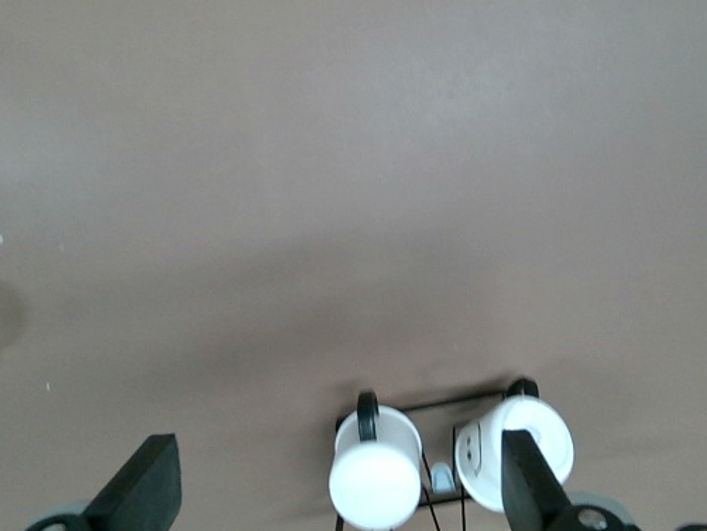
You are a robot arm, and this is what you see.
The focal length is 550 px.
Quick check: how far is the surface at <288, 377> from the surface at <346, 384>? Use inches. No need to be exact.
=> Estimated: 3 inches.
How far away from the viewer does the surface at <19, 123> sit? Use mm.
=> Maybe 620 millimeters.
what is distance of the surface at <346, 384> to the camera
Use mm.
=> Roughly 662 millimeters from the viewpoint.
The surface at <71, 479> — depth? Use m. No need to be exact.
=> Maybe 0.71 meters.
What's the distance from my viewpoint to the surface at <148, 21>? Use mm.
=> Depth: 586 millimeters.
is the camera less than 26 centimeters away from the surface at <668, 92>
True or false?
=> false
